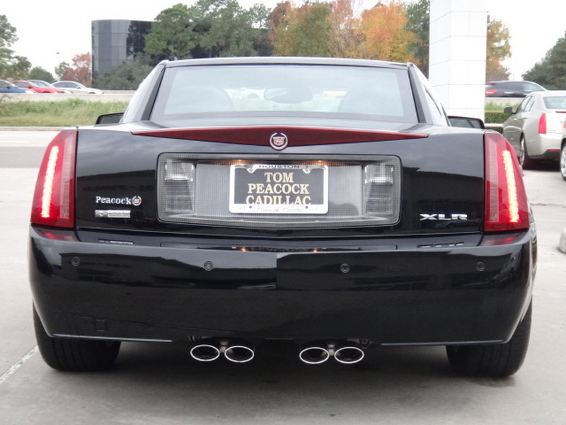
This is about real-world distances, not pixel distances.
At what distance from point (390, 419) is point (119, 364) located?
4.65ft

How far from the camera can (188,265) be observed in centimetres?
345

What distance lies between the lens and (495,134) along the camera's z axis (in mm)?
3746

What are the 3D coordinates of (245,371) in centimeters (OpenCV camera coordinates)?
(-17, 71, 429)

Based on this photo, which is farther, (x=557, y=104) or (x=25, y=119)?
(x=25, y=119)

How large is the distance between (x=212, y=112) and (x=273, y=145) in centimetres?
70

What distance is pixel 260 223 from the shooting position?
352 cm

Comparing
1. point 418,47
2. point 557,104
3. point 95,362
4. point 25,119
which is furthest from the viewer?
point 418,47

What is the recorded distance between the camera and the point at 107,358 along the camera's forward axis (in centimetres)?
427

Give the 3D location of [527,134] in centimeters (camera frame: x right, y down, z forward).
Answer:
(444, -142, 1738)

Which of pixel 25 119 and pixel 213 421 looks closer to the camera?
pixel 213 421

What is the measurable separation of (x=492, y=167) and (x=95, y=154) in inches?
59.8

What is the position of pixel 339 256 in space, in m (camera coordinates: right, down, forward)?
(0.20, 0.16, 3.43)

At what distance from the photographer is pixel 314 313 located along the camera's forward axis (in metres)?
3.45

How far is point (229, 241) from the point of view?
11.5 feet

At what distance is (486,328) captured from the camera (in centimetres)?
355

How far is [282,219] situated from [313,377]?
994mm

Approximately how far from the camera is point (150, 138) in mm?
3641

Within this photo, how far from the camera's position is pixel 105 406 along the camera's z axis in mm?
3760

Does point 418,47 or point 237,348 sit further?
point 418,47

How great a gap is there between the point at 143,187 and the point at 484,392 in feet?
5.41

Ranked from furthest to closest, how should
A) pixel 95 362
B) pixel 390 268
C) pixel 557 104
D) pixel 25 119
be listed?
pixel 25 119
pixel 557 104
pixel 95 362
pixel 390 268

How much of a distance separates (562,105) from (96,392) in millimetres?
14672
